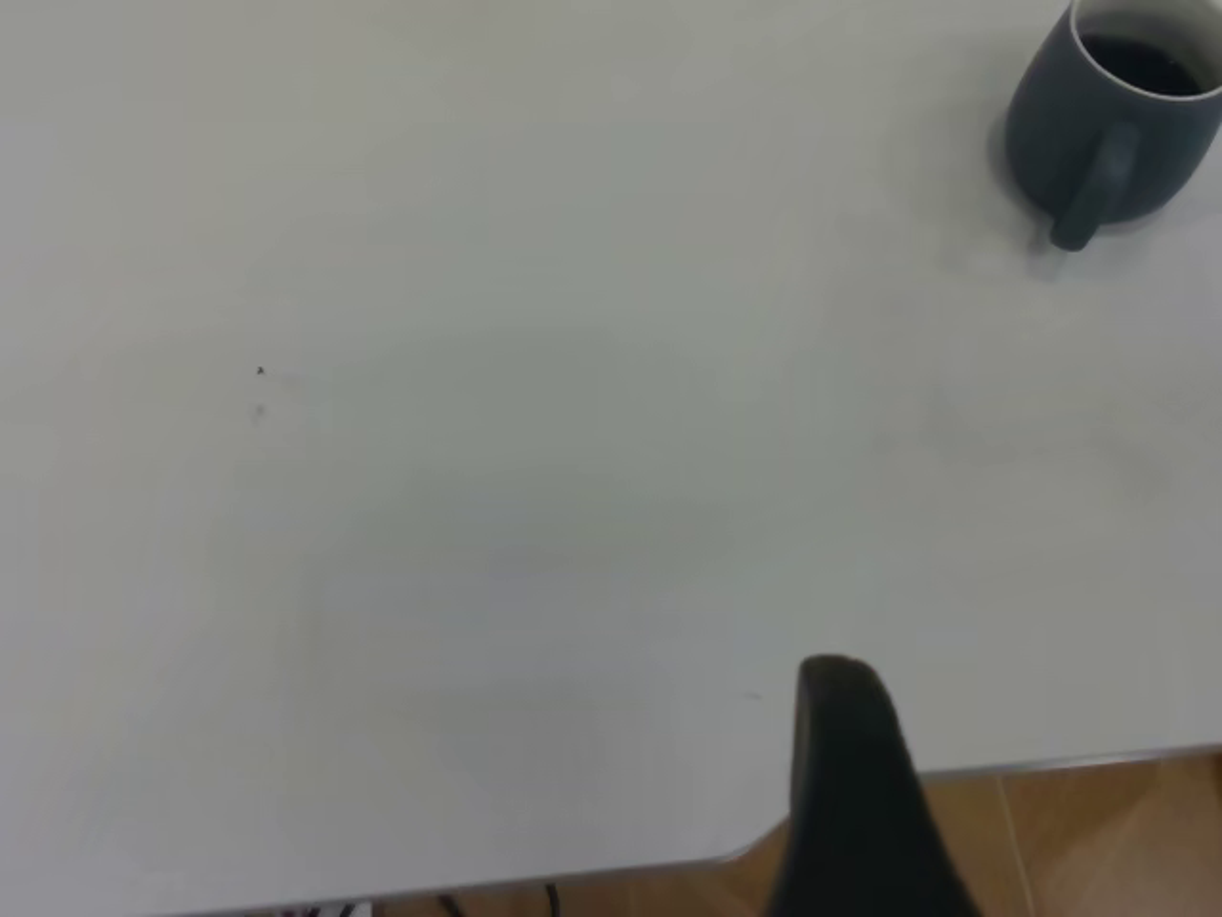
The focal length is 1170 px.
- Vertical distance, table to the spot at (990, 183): 0.0 inches
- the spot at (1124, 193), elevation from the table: 1.1 inches
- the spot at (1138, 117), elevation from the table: 3.1 inches
